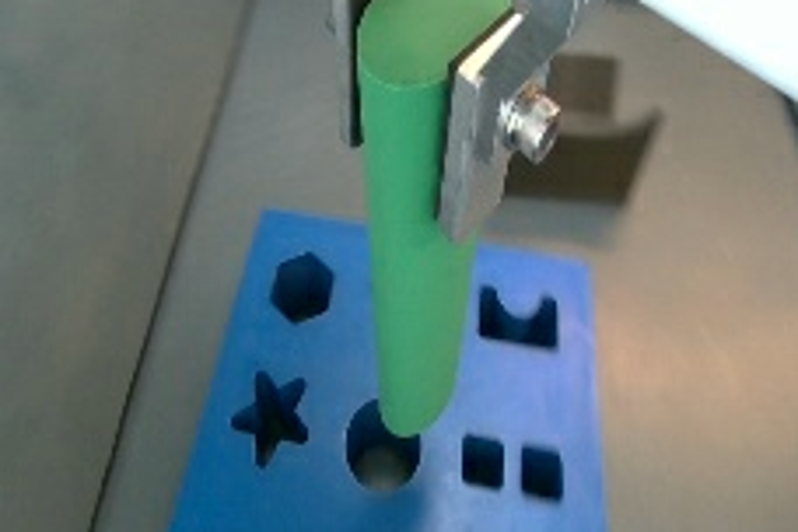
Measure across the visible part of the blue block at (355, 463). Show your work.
Actual size ≈ 22.8 cm
Endpoints: (190, 463), (600, 463)
Apparent size = 600 - 190 = 410 px
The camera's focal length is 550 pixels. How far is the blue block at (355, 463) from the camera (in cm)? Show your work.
Distance from the camera = focal length · actual size / apparent size = 550 · 22.8 / 410 = 30.6 cm
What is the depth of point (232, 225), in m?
0.445
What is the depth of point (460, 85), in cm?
11.6
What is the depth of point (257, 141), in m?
0.489
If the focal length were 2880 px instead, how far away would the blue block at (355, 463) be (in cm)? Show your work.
Distance from the camera = focal length · actual size / apparent size = 2880 · 22.8 / 410 = 160.2 cm
